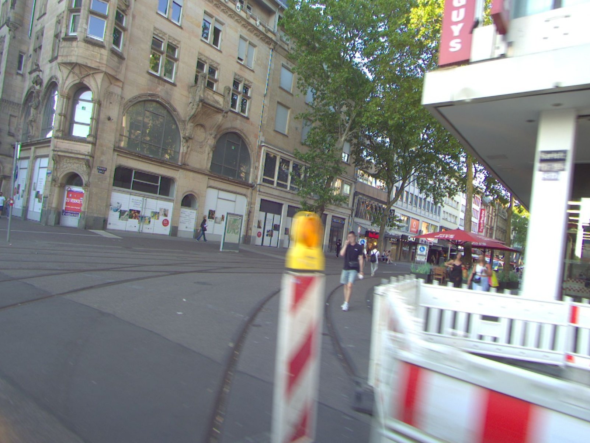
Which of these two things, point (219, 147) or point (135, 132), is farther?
point (219, 147)

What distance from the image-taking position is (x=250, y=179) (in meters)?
32.2

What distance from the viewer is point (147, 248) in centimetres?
1992

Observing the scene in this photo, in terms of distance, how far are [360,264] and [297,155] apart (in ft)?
76.1

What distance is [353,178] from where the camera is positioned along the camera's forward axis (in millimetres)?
44748

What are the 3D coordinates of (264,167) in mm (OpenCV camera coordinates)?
(-2760, -4655, 32925)

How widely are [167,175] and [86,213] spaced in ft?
19.7

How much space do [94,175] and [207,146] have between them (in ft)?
27.9

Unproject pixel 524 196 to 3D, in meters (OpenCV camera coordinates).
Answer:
(8.57, -0.88, 13.32)

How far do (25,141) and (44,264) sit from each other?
24178 mm

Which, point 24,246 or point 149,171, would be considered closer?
point 24,246

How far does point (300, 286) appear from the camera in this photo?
1235cm

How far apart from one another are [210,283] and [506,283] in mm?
18582

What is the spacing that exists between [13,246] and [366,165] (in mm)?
30959

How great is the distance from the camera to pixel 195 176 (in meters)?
28.0

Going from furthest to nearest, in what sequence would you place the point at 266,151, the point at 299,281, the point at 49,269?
1. the point at 266,151
2. the point at 299,281
3. the point at 49,269

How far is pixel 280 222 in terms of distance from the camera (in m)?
35.5

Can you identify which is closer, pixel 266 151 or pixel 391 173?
pixel 266 151

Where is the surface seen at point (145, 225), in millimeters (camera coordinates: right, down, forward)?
(-10264, 241, 25414)

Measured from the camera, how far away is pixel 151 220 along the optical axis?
2573 centimetres

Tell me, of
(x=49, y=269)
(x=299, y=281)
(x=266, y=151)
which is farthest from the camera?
(x=266, y=151)

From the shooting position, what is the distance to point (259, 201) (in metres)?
33.0

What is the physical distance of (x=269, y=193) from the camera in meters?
33.6
